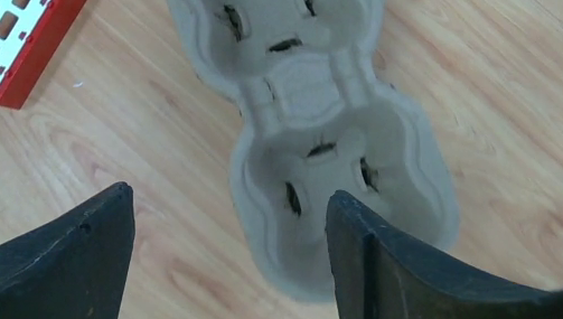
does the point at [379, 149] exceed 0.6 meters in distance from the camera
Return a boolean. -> false
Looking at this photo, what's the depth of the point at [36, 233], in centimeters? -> 10 centimeters
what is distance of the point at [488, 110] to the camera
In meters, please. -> 0.33 meters
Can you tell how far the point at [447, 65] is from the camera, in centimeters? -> 33 centimeters
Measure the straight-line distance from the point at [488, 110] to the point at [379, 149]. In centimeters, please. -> 11 centimeters
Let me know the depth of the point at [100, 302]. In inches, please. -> 5 inches
